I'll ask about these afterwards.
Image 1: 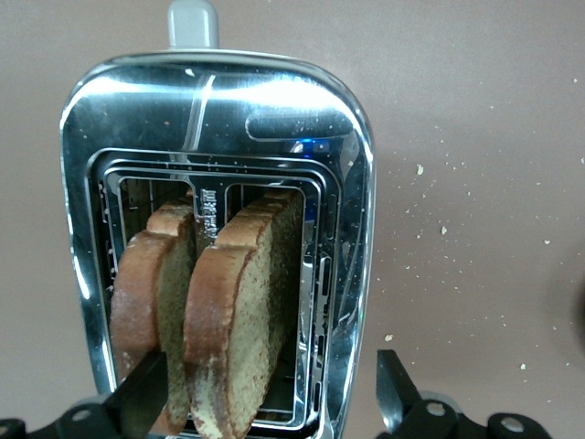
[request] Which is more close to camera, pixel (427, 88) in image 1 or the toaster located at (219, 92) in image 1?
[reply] toaster located at (219, 92) in image 1
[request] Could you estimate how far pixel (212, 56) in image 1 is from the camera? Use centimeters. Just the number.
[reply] 14.8
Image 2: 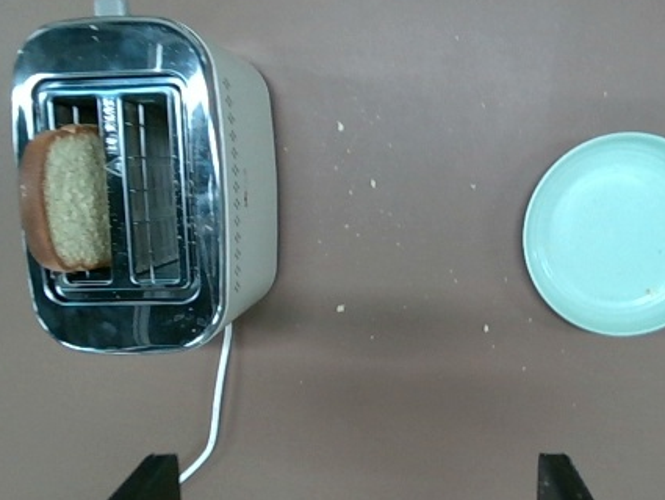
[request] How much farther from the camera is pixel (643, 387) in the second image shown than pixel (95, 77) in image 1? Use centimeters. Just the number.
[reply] 44.8
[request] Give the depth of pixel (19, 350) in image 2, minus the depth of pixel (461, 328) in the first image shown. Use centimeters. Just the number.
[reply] 32.0
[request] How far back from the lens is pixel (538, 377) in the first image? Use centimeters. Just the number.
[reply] 39.0
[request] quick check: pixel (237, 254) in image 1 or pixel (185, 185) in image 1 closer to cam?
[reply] pixel (237, 254) in image 1
